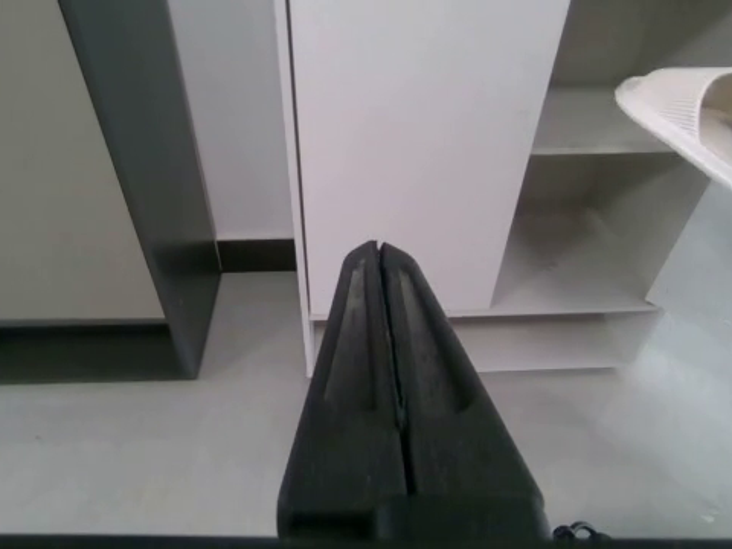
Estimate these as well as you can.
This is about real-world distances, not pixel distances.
Q: How far is the spot at (714, 383) located from the spot at (561, 231)? Use a full sentence.
A: distance from the spot at (714, 383) to the spot at (561, 231) is roughly 348 mm
Q: Camera distance of the spot at (292, 357)? Use a full sentence.
A: Along the camera's viewing axis, the spot at (292, 357) is 864 mm out.
Q: Is the spot at (118, 258) nearer the camera than the spot at (237, 112) is? Return a boolean.
A: True
Q: what is distance between the spot at (292, 357) and the spot at (670, 43)
Use a full sentence.
A: Measured point to point, the spot at (292, 357) and the spot at (670, 43) are 750 mm apart.
Q: Can you see whether the spot at (561, 231) or the spot at (670, 43) is farther from the camera? Use a full sentence.
A: As for the spot at (561, 231) and the spot at (670, 43), the farther away is the spot at (561, 231).
Q: Depth of the spot at (499, 305) from the viewer? Use a full sentence.
A: In this image, the depth of the spot at (499, 305) is roughly 759 mm.
Q: So how far away from us is the spot at (714, 383) in this picture? Use a full sentence.
A: The distance from the camera to the spot at (714, 383) is 846 mm.
